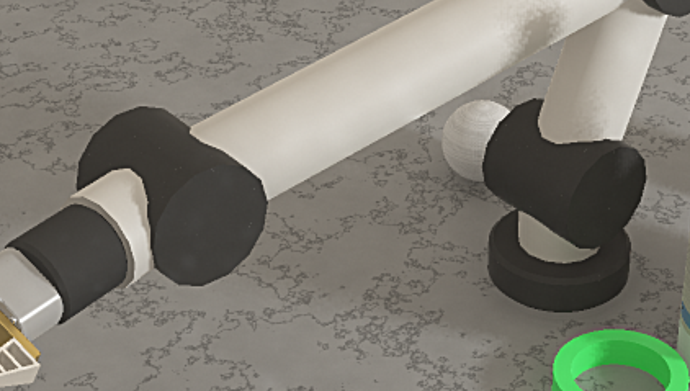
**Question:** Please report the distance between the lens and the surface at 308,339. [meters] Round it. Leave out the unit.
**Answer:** 1.3

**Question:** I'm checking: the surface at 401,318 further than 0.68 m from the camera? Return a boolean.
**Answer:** true

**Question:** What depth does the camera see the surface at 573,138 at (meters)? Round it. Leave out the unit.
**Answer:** 1.3

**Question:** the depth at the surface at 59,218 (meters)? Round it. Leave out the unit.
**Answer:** 1.0

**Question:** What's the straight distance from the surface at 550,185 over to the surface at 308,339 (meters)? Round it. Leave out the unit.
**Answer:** 0.2

